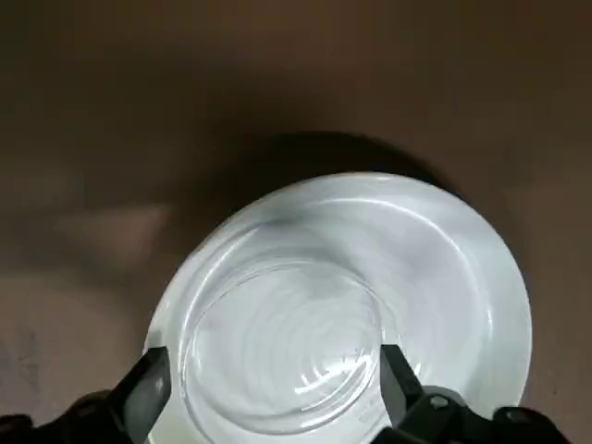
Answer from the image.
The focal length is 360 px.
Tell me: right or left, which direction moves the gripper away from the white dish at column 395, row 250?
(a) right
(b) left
b
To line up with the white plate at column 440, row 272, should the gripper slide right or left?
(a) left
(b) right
b
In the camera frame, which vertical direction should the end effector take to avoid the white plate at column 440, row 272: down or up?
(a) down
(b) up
a
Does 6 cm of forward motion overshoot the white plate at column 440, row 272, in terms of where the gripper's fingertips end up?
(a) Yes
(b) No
a
